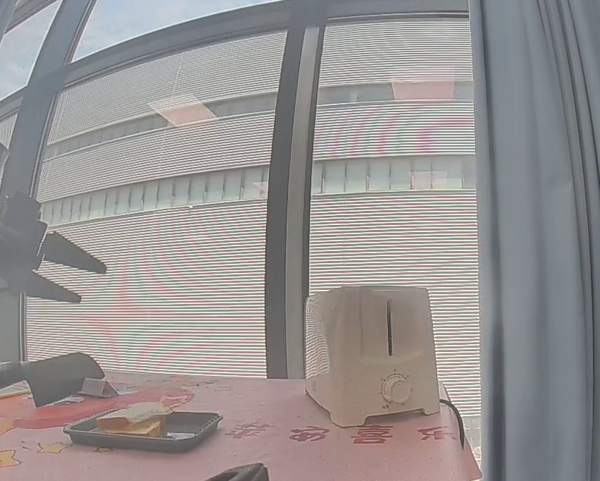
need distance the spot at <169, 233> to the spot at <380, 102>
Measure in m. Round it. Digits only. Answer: 0.84
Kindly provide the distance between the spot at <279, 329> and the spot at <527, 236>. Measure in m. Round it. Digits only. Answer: 0.71
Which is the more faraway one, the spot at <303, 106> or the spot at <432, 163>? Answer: spot at <303, 106>
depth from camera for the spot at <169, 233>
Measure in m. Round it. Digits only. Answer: 1.35
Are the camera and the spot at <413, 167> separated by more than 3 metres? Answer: no
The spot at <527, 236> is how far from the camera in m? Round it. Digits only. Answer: 0.71
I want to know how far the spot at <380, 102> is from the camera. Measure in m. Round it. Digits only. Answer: 1.15
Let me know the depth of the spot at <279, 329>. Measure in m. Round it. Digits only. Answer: 1.06
